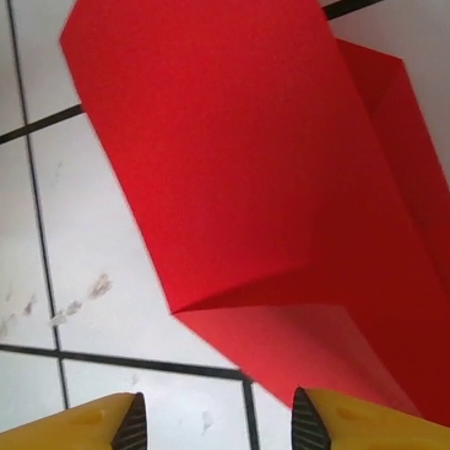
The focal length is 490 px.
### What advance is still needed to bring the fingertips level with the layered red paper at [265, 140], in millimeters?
60 mm in the pointing direction.

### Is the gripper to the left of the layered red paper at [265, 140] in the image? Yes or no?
yes

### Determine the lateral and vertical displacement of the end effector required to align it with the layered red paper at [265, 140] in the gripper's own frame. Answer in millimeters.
You'd move 13 mm to the right and 38 mm up.

